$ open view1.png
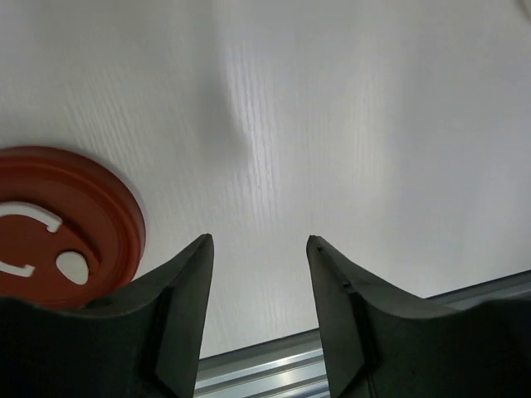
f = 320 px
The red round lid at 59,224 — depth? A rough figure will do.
Looks like 7 inches.
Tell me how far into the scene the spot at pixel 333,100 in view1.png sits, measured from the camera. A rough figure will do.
8 inches, roughly.
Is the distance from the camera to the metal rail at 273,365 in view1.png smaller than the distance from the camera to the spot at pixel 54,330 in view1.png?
nope
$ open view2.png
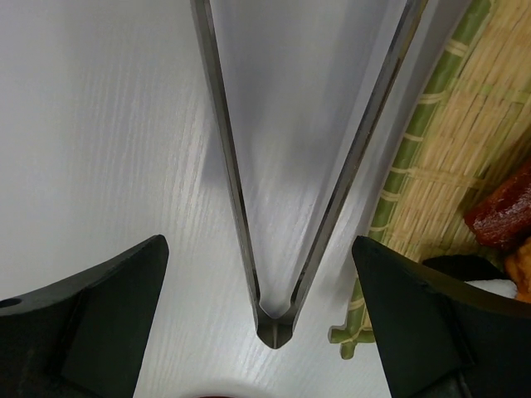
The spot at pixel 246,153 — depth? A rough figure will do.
It's roughly 7 inches from the lens.
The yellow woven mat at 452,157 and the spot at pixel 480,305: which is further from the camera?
It's the yellow woven mat at 452,157.
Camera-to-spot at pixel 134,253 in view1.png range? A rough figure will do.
Approximately 8 inches.
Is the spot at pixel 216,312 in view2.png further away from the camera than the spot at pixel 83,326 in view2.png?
yep
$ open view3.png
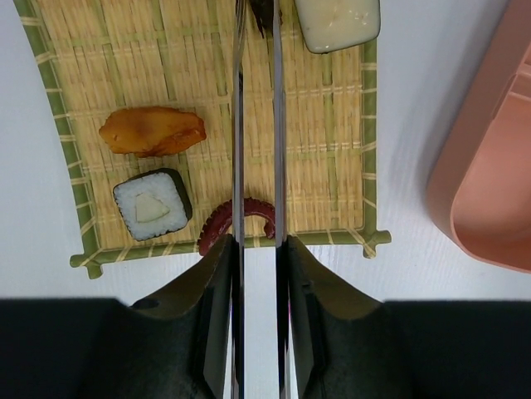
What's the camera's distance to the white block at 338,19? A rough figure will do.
The camera is 7 inches from the white block at 338,19.
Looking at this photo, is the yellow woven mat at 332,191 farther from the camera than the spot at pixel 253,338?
nope
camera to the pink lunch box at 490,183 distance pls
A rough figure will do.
9 inches, roughly.
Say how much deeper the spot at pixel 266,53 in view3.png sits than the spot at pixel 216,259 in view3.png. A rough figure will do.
4 inches farther.
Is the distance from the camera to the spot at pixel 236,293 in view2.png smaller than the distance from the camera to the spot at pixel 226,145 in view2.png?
nope
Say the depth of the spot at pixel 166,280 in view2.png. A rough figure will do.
Roughly 8 inches.
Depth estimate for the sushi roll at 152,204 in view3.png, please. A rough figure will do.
That's 8 inches.
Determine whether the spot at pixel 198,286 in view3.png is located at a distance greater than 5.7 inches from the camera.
nope
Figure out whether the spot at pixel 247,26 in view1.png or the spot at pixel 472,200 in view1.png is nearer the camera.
The spot at pixel 247,26 in view1.png sits closer.
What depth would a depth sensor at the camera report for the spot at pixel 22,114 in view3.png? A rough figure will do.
I'd say 9 inches.
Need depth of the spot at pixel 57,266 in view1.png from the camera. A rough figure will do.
That's 8 inches.
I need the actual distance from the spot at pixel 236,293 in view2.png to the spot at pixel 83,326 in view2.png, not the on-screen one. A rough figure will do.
About 5 inches apart.
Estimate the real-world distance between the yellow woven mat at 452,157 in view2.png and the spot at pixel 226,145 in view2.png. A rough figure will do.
Somewhere around 4 inches.
